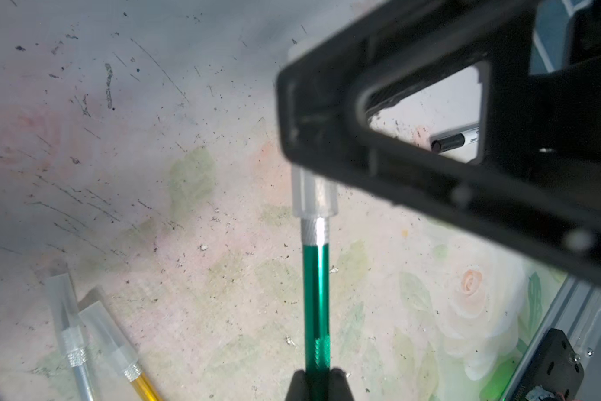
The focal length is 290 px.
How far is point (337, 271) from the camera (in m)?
0.23
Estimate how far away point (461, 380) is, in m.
0.28
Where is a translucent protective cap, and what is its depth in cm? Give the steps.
Pixel: (117, 350)
Opposite edges: (88, 305), (129, 367)
Size in the image = sqrt((129 - 88)^2 + (367 - 305)^2) = 74 px
Real size: about 4.0 cm
Distance = focal length * real size / size in the image = 290 * 4.0 / 74 = 15.7 cm
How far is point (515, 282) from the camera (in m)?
0.32
